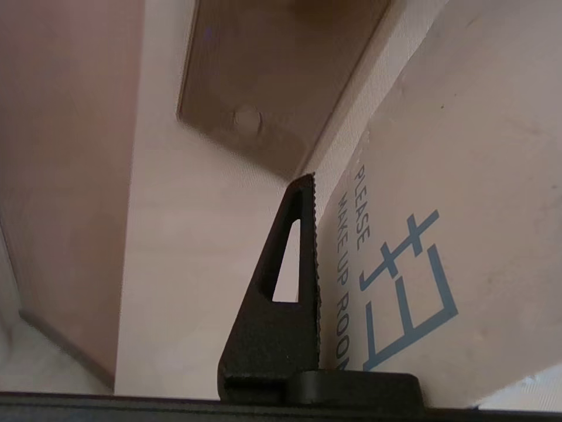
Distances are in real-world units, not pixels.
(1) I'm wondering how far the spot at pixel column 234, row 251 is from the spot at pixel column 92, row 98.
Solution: 8.9 inches.
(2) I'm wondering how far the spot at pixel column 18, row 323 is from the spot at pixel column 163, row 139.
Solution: 36.4 inches.
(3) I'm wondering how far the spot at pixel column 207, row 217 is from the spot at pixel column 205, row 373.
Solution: 8.8 inches.
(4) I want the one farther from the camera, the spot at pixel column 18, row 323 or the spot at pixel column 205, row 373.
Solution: The spot at pixel column 18, row 323.
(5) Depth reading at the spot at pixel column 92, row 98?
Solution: 14.0 inches.
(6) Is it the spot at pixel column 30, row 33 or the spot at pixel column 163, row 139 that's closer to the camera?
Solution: The spot at pixel column 163, row 139.
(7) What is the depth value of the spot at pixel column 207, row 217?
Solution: 9.1 inches.
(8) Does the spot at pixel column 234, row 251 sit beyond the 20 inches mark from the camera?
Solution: No.
